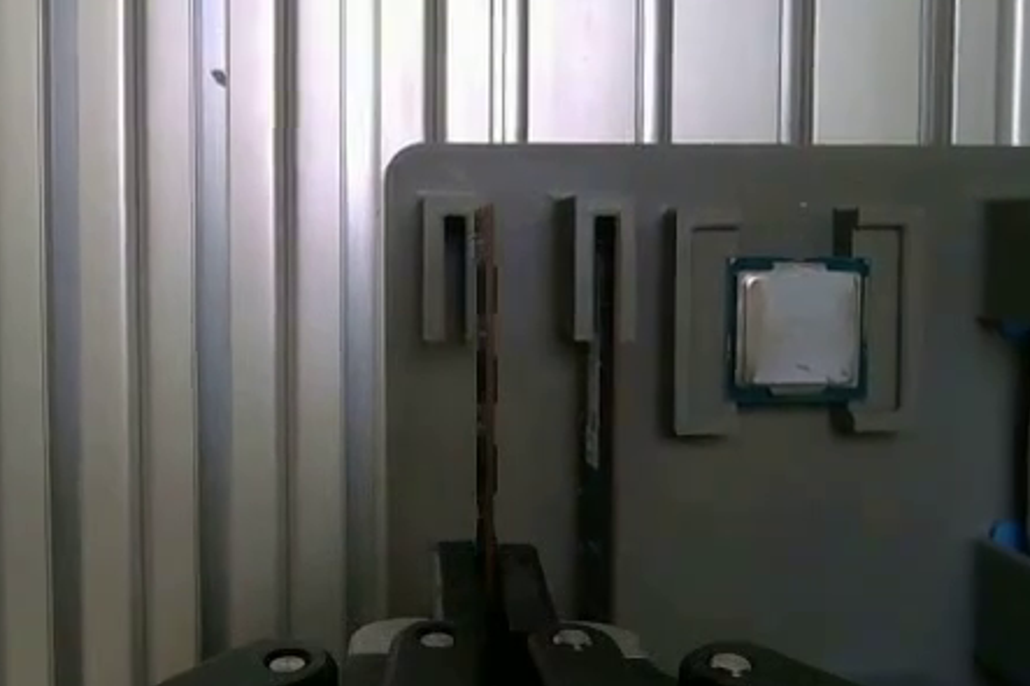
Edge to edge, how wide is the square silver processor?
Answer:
Around 0.032 m across.
